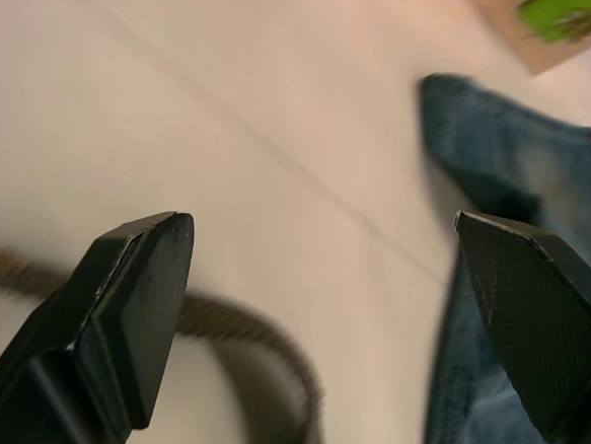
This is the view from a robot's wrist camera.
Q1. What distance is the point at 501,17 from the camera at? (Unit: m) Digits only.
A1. 0.352

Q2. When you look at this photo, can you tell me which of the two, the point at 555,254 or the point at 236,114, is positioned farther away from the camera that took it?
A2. point at 236,114

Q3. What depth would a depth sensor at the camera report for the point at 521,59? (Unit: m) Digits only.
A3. 0.337

